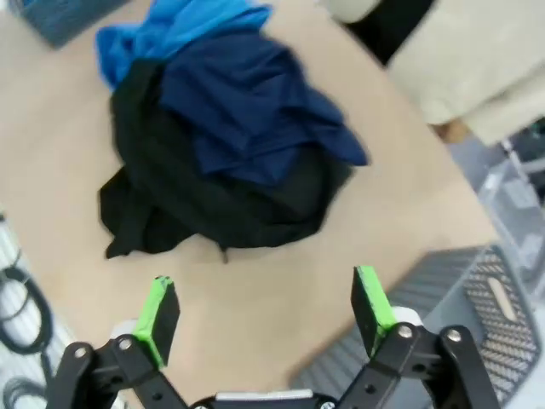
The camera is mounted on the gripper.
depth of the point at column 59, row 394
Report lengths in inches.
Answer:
Its depth is about 2.6 inches.
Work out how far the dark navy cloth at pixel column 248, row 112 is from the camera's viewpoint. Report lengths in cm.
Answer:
It's roughly 27.8 centimeters from the lens.
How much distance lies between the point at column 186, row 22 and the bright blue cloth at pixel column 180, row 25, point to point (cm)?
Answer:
Approximately 0.7 centimeters.
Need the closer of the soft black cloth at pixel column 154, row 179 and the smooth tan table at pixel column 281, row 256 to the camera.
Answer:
That would be the soft black cloth.
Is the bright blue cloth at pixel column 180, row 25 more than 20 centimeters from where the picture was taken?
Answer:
yes
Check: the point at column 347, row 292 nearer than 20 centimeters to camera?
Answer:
no
